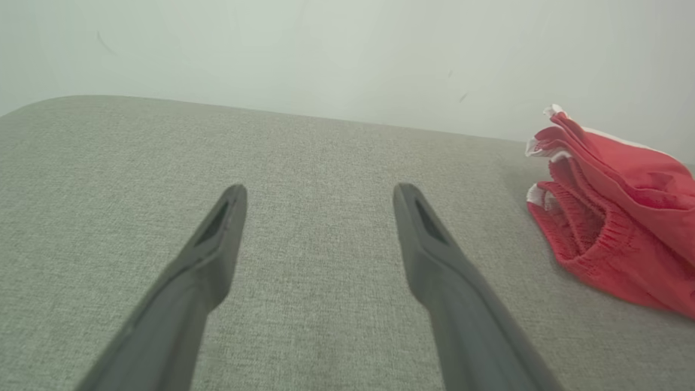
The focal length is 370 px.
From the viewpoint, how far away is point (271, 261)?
9.23 inches

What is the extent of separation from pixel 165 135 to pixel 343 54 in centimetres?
33.1

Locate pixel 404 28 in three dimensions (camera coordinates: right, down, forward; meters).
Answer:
(0.087, -0.257, 0.562)

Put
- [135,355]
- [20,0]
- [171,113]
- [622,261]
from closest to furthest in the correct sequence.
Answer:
[135,355] < [622,261] < [171,113] < [20,0]

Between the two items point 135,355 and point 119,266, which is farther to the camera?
point 119,266

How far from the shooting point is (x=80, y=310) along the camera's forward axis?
0.189m

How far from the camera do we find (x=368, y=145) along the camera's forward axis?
39.3 cm

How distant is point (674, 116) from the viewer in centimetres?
65.4

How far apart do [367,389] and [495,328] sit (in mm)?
138

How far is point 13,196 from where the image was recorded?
0.251 meters

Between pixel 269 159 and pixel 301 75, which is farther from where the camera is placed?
pixel 301 75

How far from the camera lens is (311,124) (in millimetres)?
431

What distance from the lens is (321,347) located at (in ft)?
0.643

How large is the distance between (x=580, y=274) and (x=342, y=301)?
0.536 ft

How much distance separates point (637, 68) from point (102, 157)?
0.765m

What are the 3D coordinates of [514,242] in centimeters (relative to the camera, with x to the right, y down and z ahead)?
(12.5, 3.5, 28.6)

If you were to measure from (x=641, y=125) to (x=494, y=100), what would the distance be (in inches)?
10.62

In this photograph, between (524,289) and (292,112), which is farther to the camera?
(292,112)

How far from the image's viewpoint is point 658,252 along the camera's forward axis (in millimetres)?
240

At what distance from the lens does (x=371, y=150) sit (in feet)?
1.258

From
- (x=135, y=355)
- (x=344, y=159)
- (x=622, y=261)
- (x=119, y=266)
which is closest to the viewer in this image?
(x=135, y=355)

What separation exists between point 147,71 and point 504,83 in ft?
1.935

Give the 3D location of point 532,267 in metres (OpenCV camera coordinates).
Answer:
(0.129, 0.050, 0.268)
